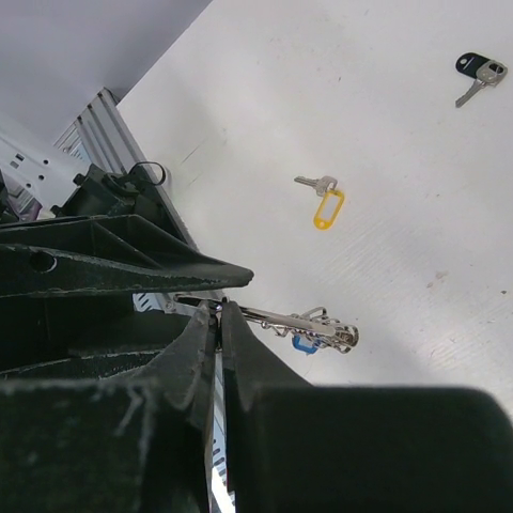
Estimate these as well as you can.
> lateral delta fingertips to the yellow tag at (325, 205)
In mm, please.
117 millimeters to the right.
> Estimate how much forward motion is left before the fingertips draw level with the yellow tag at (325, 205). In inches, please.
10.6 inches.
